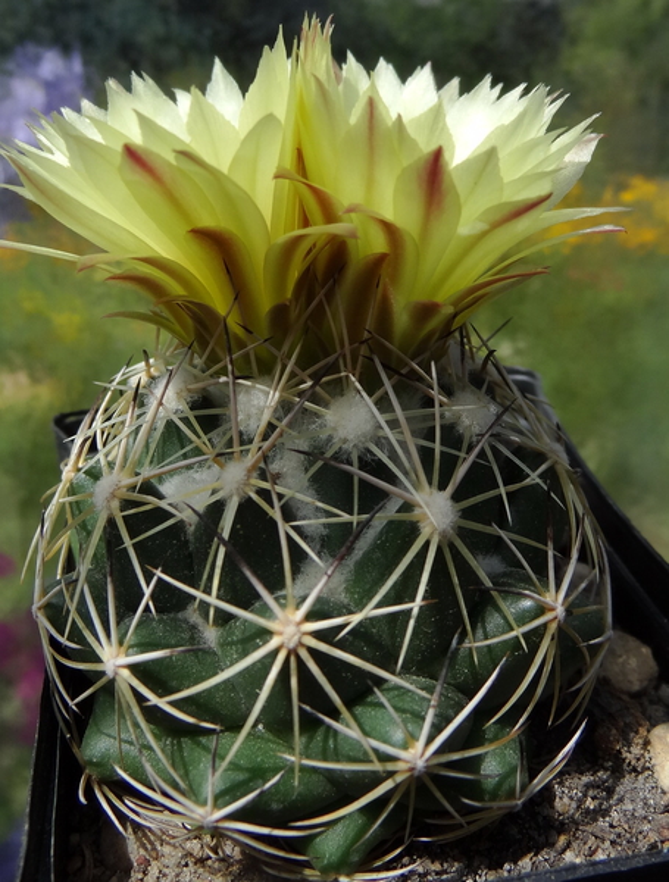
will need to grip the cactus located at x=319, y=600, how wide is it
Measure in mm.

roughly 51 mm

